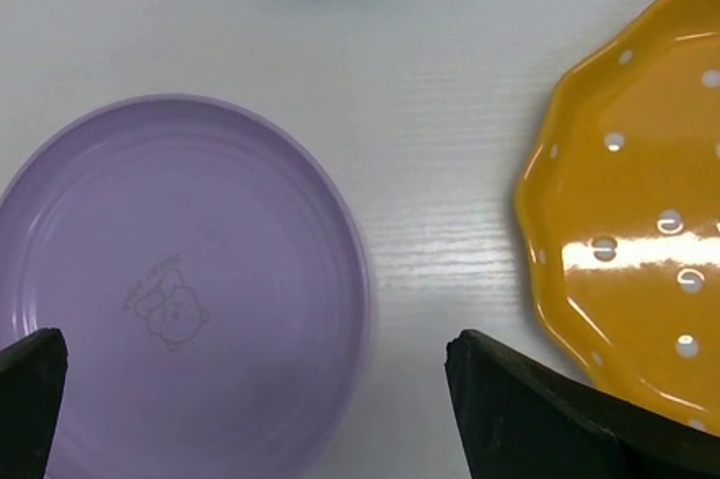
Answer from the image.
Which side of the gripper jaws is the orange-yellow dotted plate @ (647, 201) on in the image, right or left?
right

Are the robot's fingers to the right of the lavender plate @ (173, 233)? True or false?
true

